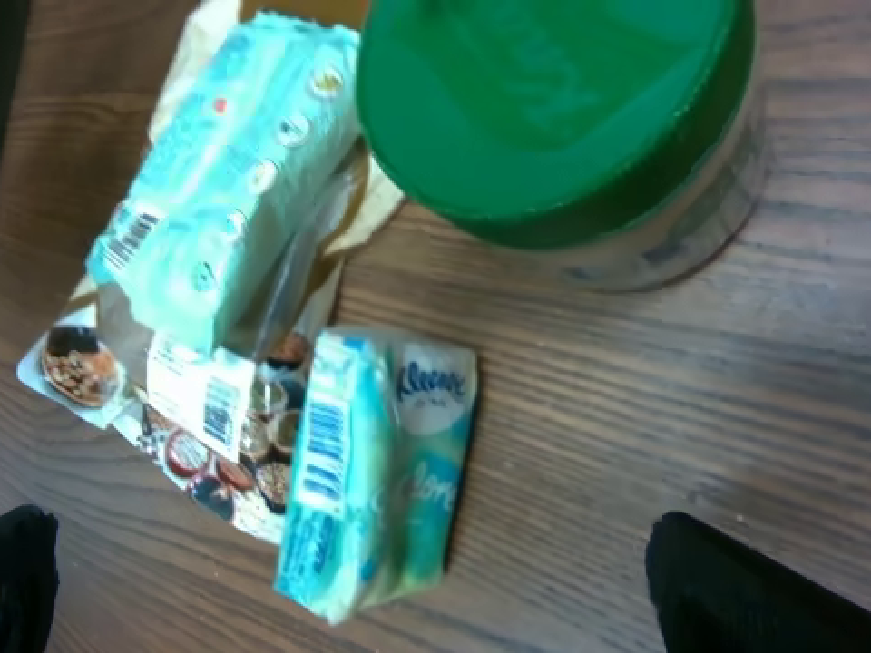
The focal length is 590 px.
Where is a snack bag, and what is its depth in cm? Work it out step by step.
Position in the image: (385, 423)
Edge pixels: (347, 617), (404, 334)
Size in the image = sqrt((404 - 347)^2 + (617 - 334)^2) = 289 px
Real size ≈ 7.5 cm
Distance = focal length * real size / size in the image = 590 * 7.5 / 289 = 15.3 cm
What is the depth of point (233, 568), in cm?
24.2
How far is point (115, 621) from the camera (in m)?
0.286
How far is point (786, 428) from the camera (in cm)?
13.9
